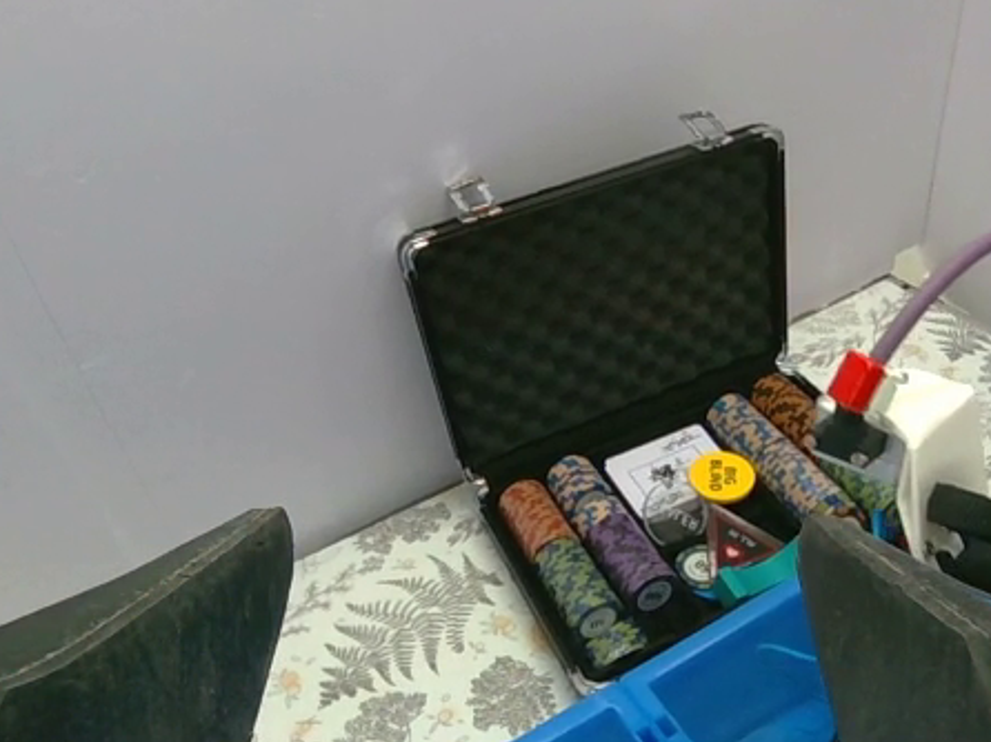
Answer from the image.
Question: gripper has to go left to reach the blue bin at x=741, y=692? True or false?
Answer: False

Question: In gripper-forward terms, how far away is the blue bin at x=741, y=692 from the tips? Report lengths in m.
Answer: 0.12 m

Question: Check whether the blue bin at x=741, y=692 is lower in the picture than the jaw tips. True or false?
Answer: True

